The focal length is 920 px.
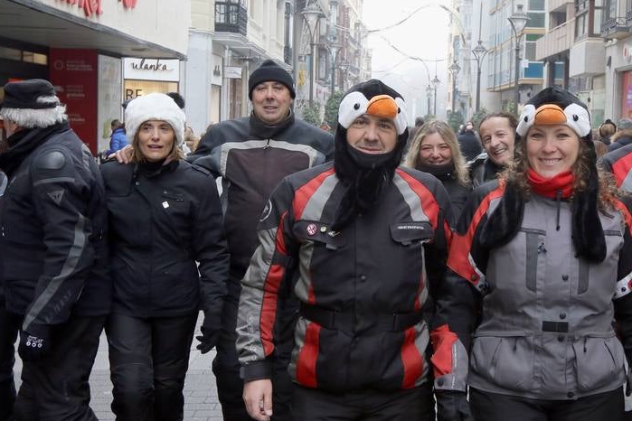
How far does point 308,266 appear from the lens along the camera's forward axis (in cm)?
321

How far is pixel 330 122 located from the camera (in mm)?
33512

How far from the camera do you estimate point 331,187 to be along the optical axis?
10.6ft

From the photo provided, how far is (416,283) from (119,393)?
1698 mm

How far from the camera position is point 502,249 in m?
3.12

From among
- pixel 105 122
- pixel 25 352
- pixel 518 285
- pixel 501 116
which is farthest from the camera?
pixel 105 122

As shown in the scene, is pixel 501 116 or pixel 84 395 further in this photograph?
pixel 501 116

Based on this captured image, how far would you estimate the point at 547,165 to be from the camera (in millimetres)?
3161

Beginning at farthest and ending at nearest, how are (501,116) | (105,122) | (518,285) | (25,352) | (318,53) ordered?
(318,53) > (105,122) > (501,116) > (25,352) > (518,285)

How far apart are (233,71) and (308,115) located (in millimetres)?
3440

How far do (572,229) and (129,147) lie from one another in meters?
2.17

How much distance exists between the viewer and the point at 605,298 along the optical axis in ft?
10.2

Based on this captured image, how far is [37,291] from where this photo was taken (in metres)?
3.95

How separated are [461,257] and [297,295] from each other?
60 cm

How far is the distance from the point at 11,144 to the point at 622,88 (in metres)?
19.3

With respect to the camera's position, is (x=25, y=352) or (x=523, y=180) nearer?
(x=523, y=180)

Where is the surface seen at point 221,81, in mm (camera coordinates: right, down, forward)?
(-3381, -4680, 33539)

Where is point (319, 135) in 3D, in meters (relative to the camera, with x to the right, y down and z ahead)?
(0.02, -0.40, 4.90)

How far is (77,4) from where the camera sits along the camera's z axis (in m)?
14.6

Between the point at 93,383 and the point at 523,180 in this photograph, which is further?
the point at 93,383

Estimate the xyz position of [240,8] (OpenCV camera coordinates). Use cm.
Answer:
(-261, -711, 3238)

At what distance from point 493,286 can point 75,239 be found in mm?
1828

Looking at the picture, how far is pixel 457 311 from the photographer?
10.6ft
